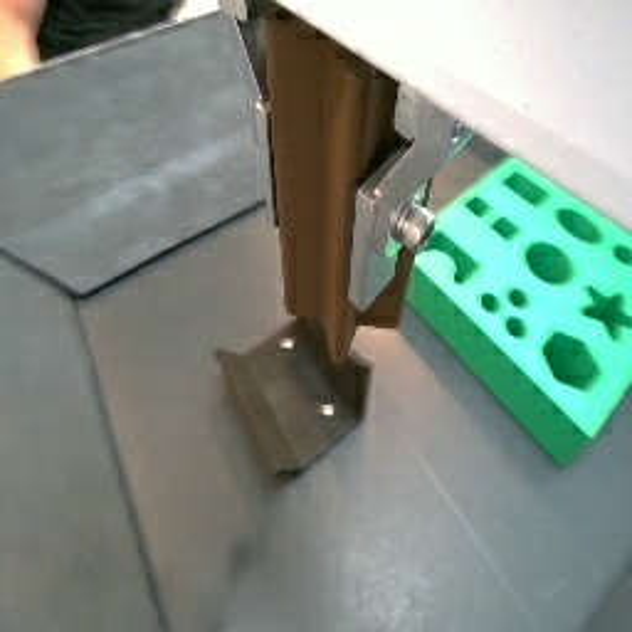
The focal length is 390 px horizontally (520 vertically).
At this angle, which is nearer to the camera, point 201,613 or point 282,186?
point 282,186

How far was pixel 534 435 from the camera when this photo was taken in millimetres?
378

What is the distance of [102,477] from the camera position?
347mm

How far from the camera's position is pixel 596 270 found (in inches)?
16.62

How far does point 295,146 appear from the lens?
0.399 ft

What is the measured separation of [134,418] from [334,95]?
0.370 meters

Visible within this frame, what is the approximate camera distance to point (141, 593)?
1.000 ft

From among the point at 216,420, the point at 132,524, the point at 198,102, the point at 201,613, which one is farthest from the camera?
the point at 198,102

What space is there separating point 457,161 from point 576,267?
24.1cm

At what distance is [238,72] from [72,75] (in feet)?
0.695

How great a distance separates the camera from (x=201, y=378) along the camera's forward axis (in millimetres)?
421

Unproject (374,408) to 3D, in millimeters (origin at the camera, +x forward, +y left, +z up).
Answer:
(400, -67, -72)

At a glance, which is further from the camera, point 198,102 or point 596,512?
point 198,102

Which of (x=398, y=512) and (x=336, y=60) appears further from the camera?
(x=398, y=512)

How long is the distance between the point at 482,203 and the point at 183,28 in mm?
444

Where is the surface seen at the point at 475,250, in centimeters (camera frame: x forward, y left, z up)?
(44.0, -19.1, 5.6)

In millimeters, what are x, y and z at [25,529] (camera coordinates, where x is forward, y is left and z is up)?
(283, 210, -119)

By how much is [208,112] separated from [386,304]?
461mm

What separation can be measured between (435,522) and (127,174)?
1.539ft

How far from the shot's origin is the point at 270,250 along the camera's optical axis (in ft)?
1.694

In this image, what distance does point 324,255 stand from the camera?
14.4 centimetres

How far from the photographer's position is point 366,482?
0.362 metres

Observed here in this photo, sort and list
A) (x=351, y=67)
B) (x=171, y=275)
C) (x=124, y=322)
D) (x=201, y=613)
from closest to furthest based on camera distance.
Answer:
(x=351, y=67) < (x=201, y=613) < (x=124, y=322) < (x=171, y=275)
